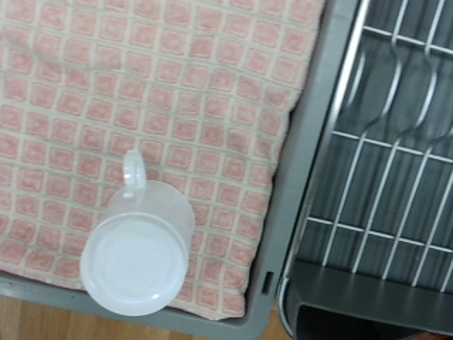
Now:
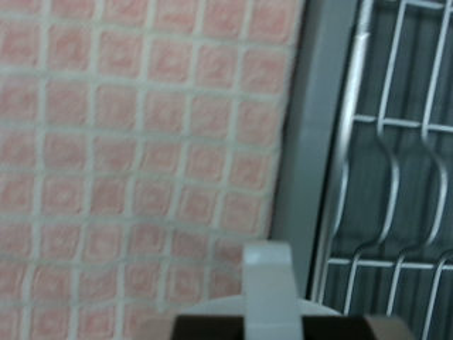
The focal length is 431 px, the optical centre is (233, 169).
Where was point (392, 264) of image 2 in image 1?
[390, 145]
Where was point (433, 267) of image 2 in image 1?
[422, 154]
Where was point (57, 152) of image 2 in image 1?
[176, 11]
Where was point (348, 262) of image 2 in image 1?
[357, 138]
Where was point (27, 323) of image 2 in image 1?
[142, 122]
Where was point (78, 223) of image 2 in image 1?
[181, 62]
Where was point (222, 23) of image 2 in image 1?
out of view
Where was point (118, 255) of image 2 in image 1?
[203, 88]
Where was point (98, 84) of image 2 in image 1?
out of view
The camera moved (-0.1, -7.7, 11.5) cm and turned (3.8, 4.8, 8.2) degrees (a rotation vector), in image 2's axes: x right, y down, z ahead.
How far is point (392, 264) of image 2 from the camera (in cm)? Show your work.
Same point in image 1: (390, 145)
Lens distortion: small
With the camera's turn undone = (390, 145) rotated by (-3.8, -4.8, -8.2) degrees = (347, 155)
Shift in y = 155 − 264 = -109 px
Pixels from centre = 155 − 169 = -14 px
Depth = (focal length × move down − pixels from centre × move ahead) / shift = (431 × (-7.7) − (-14) × 11.5) / (-109) = (-3318.7 − (-161)) / (-109) = -3157.7 / (-109) = 29.0 cm
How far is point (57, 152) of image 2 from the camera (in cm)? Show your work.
Same point in image 1: (176, 11)
Lens distortion: small
With the camera's turn undone = (176, 11) rotated by (-3.8, -4.8, -8.2) degrees = (120, 52)
Shift in y = 52 − 152 = -100 px
Pixels from centre = 52 − 169 = -117 px
Depth = (focal length × move down − pixels from centre × move ahead) / shift = (431 × (-7.7) − (-117) × 11.5) / (-100) = (-3318.7 − (-1345.5)) / (-100) = -1973.2 / (-100) = 19.7 cm
